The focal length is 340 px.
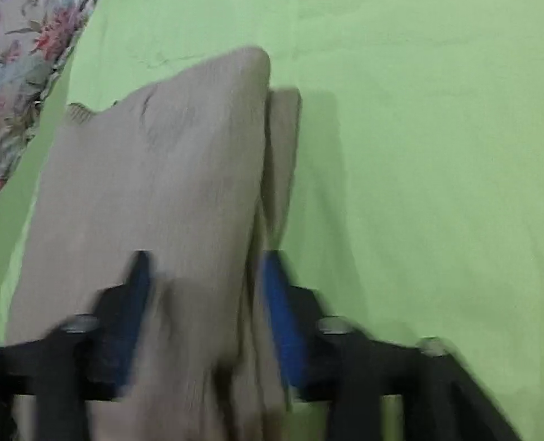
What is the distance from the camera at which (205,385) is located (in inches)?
4.63

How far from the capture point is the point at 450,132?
15.4 cm

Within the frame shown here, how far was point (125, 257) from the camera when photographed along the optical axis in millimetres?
155

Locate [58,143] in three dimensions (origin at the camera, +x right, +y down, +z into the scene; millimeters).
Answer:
(-196, -68, 267)

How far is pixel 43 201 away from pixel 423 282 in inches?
10.52

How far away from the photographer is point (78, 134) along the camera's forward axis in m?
0.254

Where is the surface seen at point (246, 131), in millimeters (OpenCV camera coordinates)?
(-12, -42, 160)

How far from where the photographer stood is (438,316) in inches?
5.33

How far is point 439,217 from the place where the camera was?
14.8 cm

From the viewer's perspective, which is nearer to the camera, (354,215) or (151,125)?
(354,215)

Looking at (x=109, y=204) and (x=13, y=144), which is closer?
(x=109, y=204)

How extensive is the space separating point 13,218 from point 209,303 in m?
0.435

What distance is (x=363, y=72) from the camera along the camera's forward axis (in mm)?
185

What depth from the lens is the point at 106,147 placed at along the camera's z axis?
0.699 ft

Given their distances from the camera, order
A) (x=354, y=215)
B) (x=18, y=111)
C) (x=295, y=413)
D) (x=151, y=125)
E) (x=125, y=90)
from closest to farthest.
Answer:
(x=295, y=413)
(x=354, y=215)
(x=151, y=125)
(x=125, y=90)
(x=18, y=111)

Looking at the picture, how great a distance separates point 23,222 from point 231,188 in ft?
1.253

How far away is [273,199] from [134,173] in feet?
0.261

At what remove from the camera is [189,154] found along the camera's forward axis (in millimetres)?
161

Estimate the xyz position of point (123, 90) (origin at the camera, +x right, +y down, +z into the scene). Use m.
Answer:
(-0.156, -0.138, 0.321)

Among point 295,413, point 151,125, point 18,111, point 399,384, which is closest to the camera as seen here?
point 399,384

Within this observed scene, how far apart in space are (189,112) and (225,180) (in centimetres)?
5.8

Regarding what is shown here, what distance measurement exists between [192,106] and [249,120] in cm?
3.8

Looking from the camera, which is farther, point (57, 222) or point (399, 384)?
point (57, 222)
